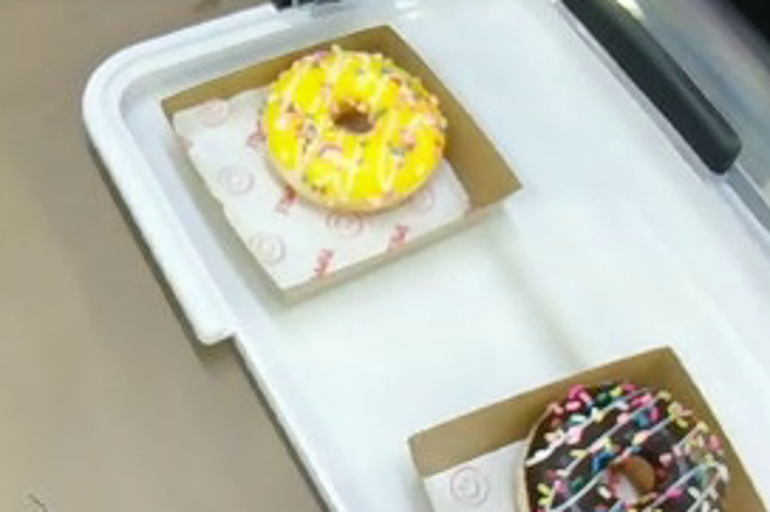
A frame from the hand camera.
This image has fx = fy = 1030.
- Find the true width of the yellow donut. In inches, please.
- 3.7 inches
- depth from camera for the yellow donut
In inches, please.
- 20.2 inches
